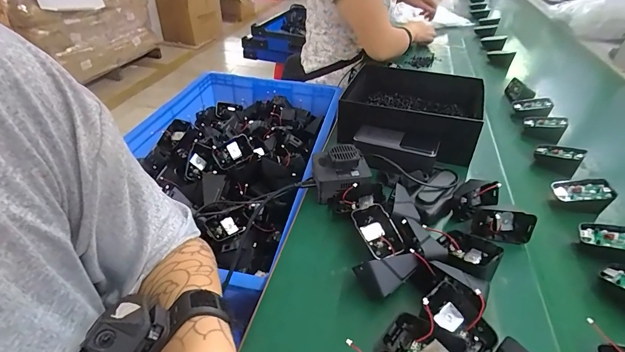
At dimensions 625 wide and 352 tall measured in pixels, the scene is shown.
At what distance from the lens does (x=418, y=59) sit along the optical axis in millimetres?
1008

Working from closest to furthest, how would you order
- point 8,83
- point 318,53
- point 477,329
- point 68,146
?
point 8,83, point 68,146, point 477,329, point 318,53

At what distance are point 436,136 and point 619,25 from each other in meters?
1.29

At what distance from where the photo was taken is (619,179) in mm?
1111

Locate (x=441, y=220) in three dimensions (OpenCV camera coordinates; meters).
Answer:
(0.184, 0.063, 0.485)

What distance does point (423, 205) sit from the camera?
1.515 feet

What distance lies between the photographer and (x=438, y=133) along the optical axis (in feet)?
1.84

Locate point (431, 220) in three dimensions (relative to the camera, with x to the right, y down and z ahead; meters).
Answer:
(0.162, 0.060, 0.464)

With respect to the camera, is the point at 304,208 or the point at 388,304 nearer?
the point at 388,304

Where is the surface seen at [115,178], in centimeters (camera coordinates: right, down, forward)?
(-13.2, 0.1, 22.9)

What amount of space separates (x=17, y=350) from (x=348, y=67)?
3.111 feet

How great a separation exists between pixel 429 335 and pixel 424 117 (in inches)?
13.58

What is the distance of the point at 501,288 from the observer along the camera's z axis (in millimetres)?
389

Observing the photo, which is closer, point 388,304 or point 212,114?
point 388,304

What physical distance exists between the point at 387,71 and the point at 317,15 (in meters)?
0.36

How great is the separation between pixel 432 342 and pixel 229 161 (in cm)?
44.2

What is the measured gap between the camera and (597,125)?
114.6 cm

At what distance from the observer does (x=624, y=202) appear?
110.9 centimetres

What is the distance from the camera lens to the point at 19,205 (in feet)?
0.57

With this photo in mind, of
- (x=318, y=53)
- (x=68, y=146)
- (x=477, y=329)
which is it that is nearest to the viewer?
(x=68, y=146)

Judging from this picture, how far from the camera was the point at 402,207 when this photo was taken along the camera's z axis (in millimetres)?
432

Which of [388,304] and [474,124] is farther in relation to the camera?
[474,124]

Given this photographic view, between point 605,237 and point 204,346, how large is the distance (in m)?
0.49
